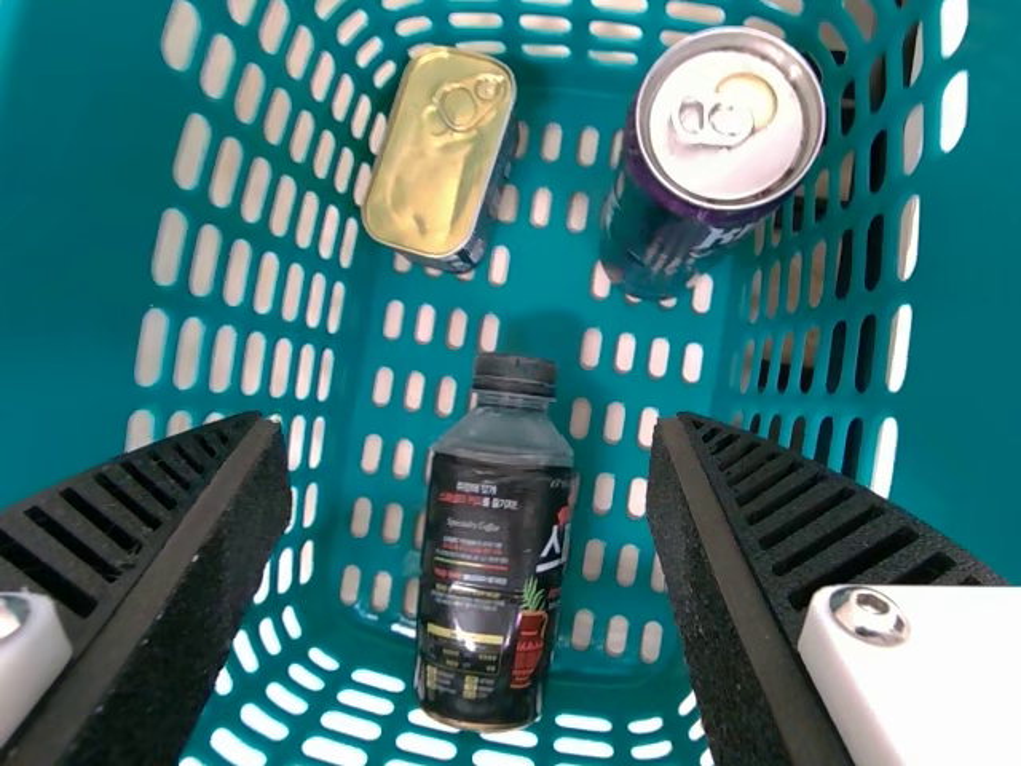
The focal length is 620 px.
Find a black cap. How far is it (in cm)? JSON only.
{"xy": [530, 375], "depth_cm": 27.9}
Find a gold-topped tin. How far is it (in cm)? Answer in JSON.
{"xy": [431, 206], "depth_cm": 29.3}
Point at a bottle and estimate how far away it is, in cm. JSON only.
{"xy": [501, 485], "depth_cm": 26.2}
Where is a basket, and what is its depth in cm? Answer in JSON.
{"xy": [193, 280], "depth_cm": 21.7}
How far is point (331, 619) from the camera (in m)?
0.329
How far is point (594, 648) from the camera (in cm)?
32.3
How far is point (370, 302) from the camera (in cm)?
34.3
